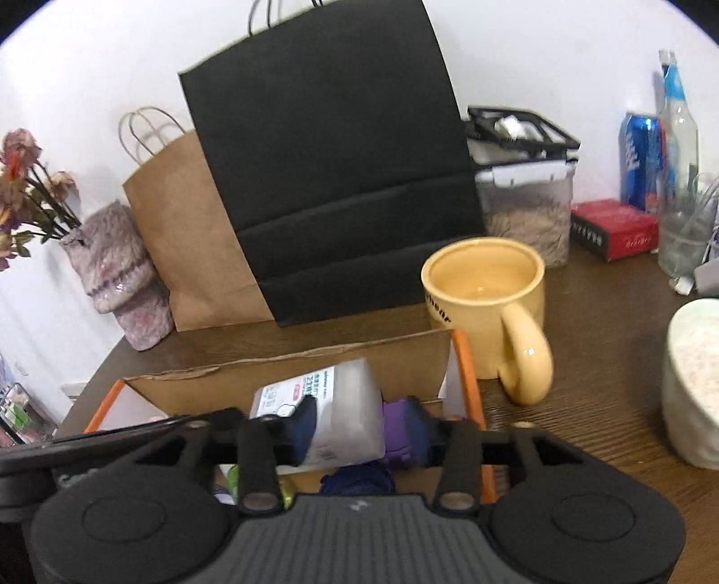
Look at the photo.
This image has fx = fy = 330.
**What distance separates the black paper bag at (333, 180) from the jug at (473, 323)? Round it.**
19 centimetres

**What distance separates pixel (388, 46) from the red box at (616, 229)? Round it.**
30 centimetres

**What distance separates the brown paper bag at (189, 243) from pixel (570, 441)? Round it.**
46 centimetres

**What distance separates pixel (469, 157) from the lidded container at (526, 193)? Round it.**
7 centimetres

**What distance separates pixel (514, 270) from pixel (265, 379)? Round it.**
21 centimetres

**What distance separates pixel (143, 208) from pixel (578, 441)? Round it.**
57 centimetres

